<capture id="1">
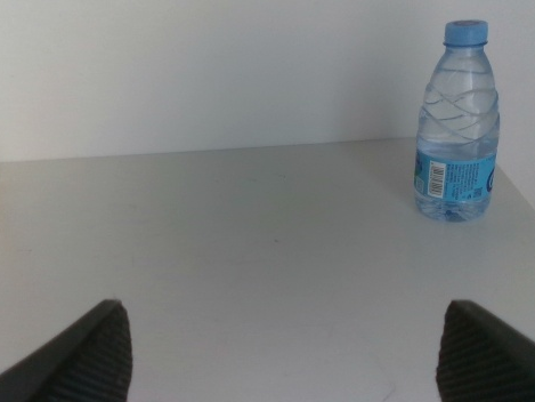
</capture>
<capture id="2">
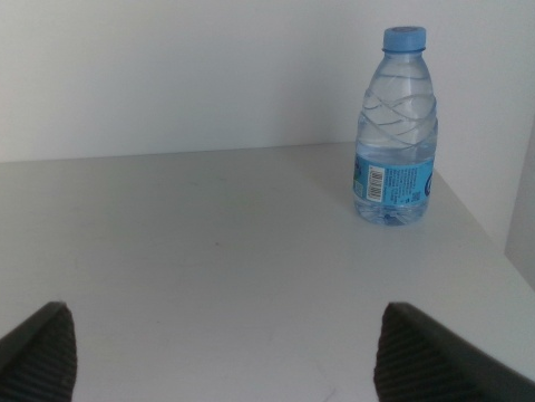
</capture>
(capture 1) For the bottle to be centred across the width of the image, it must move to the left.
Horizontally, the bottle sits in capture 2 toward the right.
